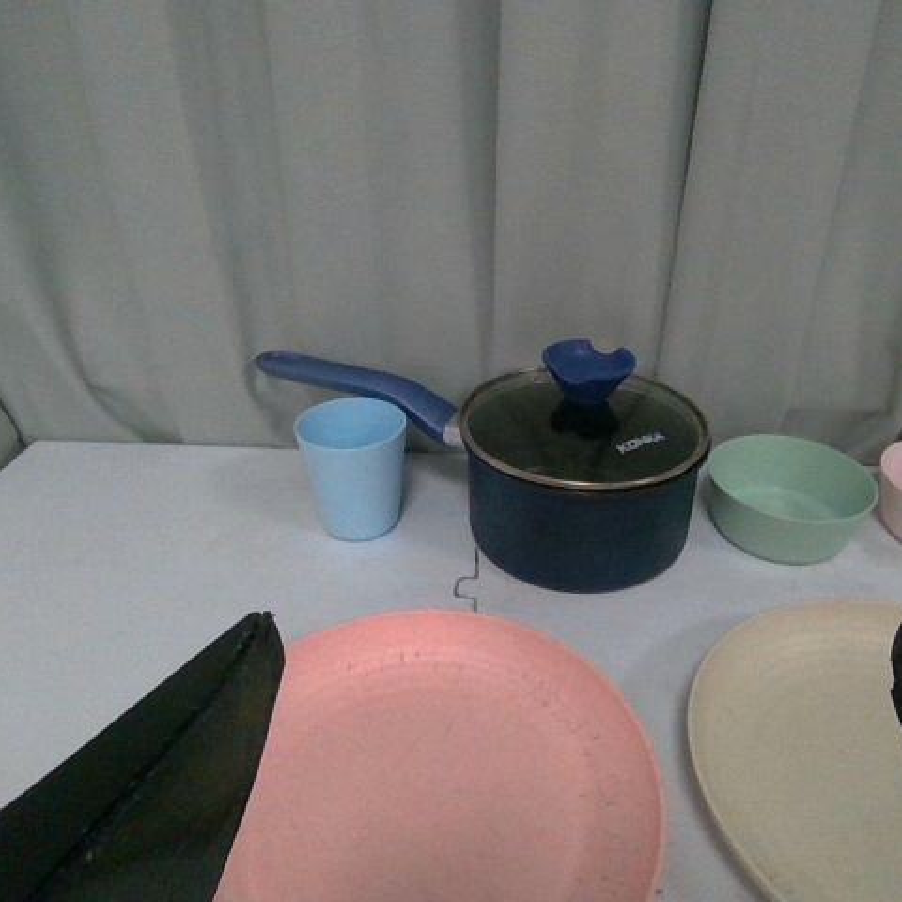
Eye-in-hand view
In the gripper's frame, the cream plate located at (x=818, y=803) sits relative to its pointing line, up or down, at twenty-six centimetres down.
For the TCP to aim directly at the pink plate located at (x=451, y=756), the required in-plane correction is four centimetres to the left and twenty-six centimetres down.
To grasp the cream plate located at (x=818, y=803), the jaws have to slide right.
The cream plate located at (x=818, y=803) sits thirty-six centimetres from the camera.
